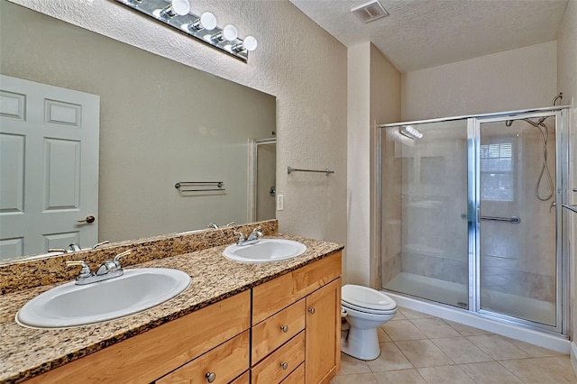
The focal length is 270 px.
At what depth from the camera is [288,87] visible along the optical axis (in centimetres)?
204

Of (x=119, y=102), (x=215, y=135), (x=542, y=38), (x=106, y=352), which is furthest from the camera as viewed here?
(x=542, y=38)

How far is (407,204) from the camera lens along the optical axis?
9.99 ft

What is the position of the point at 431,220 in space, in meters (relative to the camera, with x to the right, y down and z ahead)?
(1.53, 0.30, 2.92)

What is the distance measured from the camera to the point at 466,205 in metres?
2.59

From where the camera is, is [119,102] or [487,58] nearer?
[119,102]

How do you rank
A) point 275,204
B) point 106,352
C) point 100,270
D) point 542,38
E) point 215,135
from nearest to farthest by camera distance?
1. point 106,352
2. point 100,270
3. point 215,135
4. point 275,204
5. point 542,38

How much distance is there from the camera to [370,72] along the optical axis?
2.64 metres

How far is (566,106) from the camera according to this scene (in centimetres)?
202

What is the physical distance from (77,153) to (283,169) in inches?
47.5

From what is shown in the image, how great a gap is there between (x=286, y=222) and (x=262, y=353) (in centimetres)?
102

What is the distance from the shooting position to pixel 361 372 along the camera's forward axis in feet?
5.79

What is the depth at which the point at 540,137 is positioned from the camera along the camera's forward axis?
2.39 metres

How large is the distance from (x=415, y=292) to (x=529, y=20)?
8.49 feet

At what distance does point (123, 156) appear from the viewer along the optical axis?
123cm

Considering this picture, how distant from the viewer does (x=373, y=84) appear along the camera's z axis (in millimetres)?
2705

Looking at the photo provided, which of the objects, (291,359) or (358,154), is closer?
(291,359)

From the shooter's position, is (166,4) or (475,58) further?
(475,58)

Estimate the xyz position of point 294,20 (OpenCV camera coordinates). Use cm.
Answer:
(4, -131, 209)

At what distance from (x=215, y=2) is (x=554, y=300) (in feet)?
10.5

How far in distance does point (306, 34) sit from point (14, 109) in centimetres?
193

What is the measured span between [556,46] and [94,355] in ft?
12.9

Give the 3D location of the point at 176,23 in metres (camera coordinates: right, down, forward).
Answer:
(-0.57, -0.85, 1.39)
